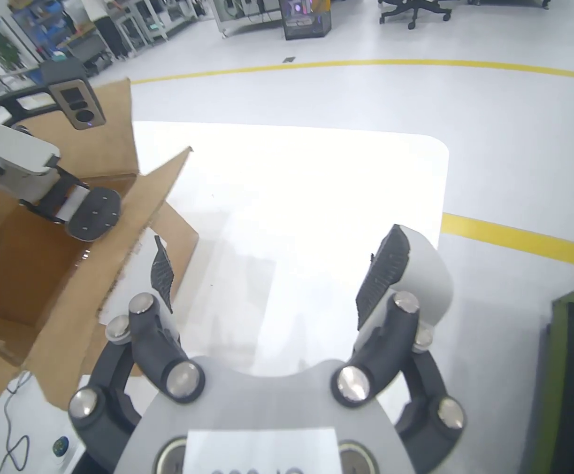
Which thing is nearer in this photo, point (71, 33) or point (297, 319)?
point (297, 319)

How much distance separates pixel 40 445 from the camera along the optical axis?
0.486 metres

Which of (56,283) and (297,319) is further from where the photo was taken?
(56,283)

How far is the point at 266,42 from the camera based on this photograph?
2559 millimetres

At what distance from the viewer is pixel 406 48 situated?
5.990ft

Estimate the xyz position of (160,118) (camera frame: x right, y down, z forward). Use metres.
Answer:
(-1.285, -1.183, 2.106)

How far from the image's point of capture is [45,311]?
359 millimetres

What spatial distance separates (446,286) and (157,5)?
5.610 metres

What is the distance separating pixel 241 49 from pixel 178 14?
2.422 meters

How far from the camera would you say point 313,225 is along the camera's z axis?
374 mm

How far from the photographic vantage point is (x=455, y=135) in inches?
48.51

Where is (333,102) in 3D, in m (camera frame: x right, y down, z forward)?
(0.327, -0.973, 1.612)

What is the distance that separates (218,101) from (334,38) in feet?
4.612

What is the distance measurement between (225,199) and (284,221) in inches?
5.47

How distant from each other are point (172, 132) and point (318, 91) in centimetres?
150.8

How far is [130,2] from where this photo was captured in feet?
9.679

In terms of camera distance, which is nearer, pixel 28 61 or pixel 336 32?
pixel 336 32

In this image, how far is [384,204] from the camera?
36.5 cm

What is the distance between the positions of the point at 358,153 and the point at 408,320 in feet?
1.373

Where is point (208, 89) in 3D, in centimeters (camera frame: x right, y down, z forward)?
(-82.9, -152.4, 219.9)

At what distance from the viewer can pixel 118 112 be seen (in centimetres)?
26.1

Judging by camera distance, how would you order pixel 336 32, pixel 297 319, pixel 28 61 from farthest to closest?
1. pixel 28 61
2. pixel 336 32
3. pixel 297 319

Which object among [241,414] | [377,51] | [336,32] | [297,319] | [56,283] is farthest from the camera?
[336,32]
